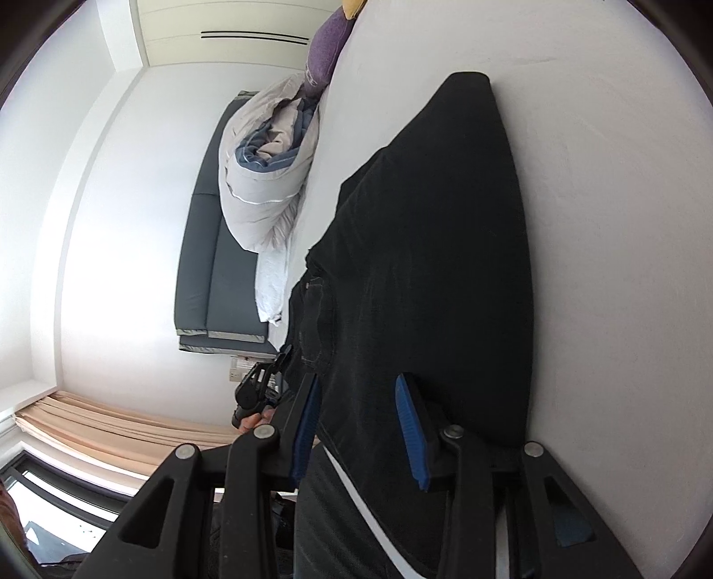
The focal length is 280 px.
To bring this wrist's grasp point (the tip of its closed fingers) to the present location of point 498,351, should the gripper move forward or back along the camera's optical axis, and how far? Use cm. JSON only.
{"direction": "back", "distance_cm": 3.9}

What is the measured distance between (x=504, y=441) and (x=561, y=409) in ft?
0.084

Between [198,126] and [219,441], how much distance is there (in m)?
2.258

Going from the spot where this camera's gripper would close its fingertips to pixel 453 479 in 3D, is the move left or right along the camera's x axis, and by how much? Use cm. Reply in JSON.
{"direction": "right", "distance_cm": 2.6}

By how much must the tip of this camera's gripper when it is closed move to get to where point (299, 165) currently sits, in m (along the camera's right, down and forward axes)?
(-0.172, -0.464, 0.621)

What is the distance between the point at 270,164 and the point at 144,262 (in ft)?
4.615

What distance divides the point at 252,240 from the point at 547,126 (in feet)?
3.467

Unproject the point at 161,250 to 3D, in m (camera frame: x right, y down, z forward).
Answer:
(-1.314, -0.366, 1.490)

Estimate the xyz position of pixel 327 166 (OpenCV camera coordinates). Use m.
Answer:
(-0.060, -0.299, 0.537)

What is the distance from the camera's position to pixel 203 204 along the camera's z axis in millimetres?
1463

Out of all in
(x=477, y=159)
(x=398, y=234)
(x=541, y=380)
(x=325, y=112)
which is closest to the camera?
(x=541, y=380)

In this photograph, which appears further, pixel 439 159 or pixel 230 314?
pixel 230 314

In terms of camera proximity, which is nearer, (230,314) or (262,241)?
(262,241)

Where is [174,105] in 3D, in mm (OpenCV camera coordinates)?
(-1510, -1657, 1439)

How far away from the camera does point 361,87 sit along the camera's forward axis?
0.353 meters

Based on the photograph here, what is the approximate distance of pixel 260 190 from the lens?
0.754 meters

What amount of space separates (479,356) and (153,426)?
1912 mm

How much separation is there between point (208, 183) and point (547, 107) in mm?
1902

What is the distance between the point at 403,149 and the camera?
144mm

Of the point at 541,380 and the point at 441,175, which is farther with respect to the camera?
the point at 441,175

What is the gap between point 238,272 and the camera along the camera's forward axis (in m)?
1.493

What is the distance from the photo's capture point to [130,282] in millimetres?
1410

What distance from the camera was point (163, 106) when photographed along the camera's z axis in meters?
1.403

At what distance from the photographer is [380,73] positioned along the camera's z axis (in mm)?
268

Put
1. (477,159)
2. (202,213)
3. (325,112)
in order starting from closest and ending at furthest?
1. (477,159)
2. (325,112)
3. (202,213)

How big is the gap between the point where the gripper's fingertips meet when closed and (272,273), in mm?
1141

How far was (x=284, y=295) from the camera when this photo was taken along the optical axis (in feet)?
3.602
